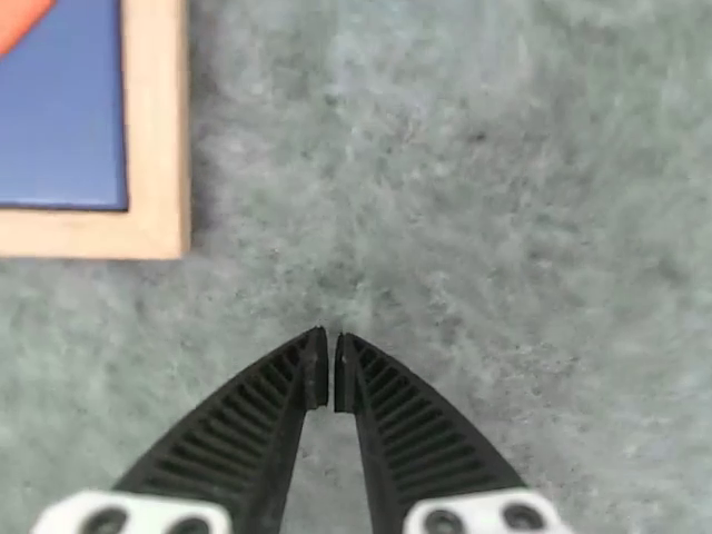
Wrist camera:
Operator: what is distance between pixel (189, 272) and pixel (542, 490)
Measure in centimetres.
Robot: 11.1 cm
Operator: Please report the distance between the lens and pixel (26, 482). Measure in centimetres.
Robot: 12.4 cm
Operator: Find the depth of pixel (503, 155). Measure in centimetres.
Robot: 11.7 cm
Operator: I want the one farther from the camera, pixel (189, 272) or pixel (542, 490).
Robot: Pixel (542, 490)
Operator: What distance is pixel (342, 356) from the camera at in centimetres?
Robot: 11.5 cm
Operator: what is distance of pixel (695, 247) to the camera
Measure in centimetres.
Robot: 12.8 cm
